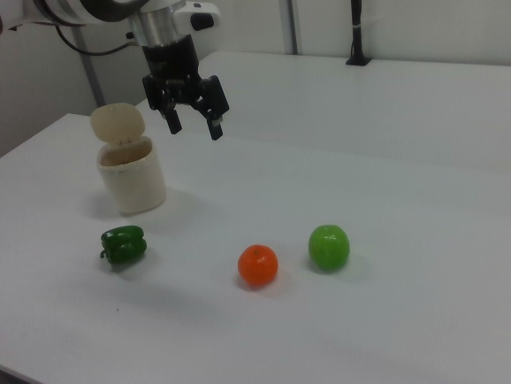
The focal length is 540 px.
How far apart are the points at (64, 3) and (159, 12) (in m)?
0.126
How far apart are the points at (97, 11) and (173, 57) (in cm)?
14.3
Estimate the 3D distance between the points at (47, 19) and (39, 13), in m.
0.012
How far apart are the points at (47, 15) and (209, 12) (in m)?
0.216
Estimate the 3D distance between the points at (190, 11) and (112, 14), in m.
0.125
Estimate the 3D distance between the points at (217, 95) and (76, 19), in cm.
22.0
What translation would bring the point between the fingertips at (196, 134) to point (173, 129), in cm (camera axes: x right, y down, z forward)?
-4.1, -0.8, 1.5
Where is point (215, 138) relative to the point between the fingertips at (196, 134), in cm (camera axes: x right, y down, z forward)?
3.5, 1.0, -3.5
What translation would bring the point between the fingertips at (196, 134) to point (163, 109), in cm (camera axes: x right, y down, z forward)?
-5.4, -4.0, -0.8
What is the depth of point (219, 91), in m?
0.818
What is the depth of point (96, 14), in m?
0.669
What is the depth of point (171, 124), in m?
0.901
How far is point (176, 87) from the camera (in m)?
0.837
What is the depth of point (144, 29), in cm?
75.9
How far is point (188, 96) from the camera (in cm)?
82.5
